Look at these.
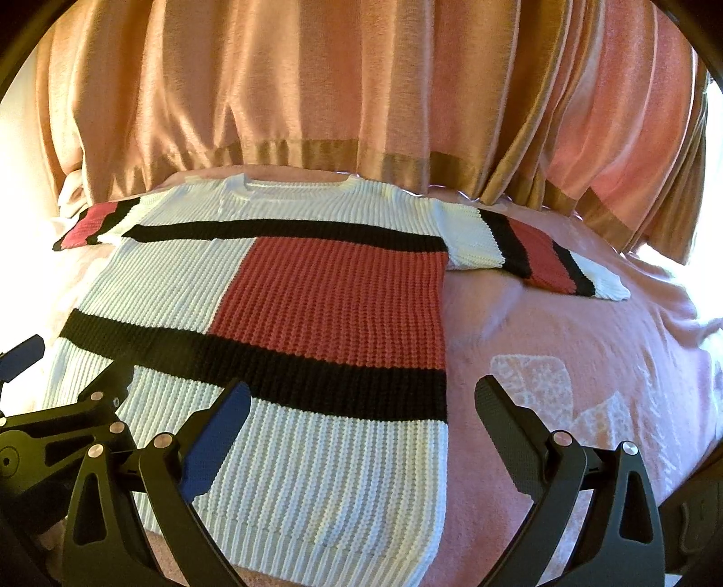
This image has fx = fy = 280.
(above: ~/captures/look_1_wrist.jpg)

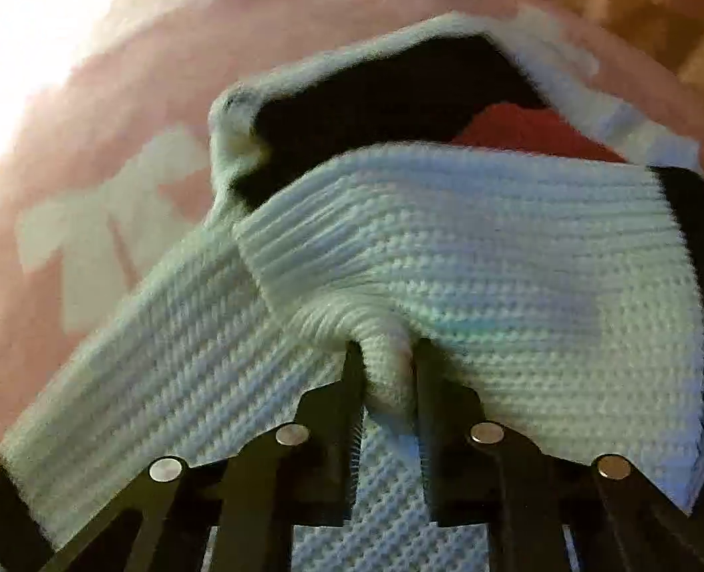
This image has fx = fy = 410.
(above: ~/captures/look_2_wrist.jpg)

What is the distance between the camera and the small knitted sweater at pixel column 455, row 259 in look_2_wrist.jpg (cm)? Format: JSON {"answer_cm": 11.1}
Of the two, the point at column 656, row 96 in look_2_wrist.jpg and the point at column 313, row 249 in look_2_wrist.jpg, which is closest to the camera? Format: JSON {"answer": "point at column 313, row 249 in look_2_wrist.jpg"}
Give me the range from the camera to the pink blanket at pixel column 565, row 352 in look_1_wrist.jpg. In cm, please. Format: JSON {"answer_cm": 26.4}
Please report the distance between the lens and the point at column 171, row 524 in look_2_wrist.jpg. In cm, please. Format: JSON {"answer_cm": 5.7}
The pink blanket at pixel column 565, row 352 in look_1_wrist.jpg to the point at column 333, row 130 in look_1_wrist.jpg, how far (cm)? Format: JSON {"answer_cm": 51.1}
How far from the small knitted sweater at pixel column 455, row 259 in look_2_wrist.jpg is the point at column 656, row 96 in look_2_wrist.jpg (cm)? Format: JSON {"answer_cm": 21.5}
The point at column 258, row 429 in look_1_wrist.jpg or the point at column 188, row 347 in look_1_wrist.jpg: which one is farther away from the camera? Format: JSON {"answer": "point at column 188, row 347 in look_1_wrist.jpg"}
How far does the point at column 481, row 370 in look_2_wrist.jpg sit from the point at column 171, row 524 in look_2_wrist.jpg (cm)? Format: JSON {"answer_cm": 8.7}
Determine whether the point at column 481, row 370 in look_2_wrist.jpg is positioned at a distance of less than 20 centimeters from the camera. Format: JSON {"answer": true}
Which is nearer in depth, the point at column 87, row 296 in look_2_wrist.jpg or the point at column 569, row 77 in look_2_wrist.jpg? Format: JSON {"answer": "point at column 87, row 296 in look_2_wrist.jpg"}
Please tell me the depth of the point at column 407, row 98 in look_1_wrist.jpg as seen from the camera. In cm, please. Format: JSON {"answer_cm": 34.3}
